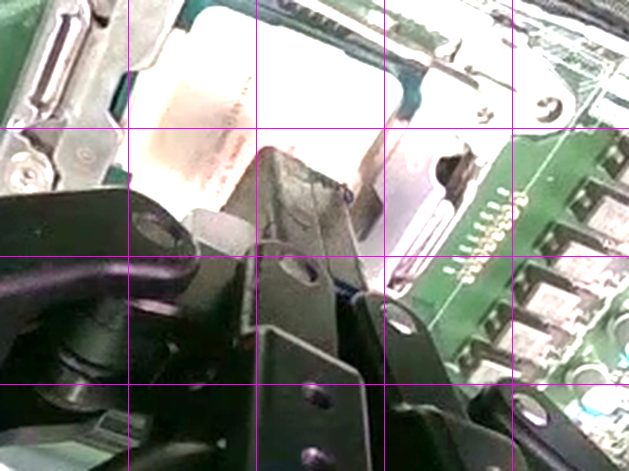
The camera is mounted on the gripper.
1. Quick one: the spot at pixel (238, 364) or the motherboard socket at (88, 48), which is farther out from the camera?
The motherboard socket at (88, 48).
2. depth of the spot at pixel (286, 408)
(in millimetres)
91 mm.
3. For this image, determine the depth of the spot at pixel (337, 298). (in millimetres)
135 mm.
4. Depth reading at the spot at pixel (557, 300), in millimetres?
192 mm.
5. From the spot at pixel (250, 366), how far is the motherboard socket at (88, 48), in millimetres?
85 mm.
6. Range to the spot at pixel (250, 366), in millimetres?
97 mm.
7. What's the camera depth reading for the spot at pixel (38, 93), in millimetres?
162 mm.
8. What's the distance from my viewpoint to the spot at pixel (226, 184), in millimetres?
172 mm.
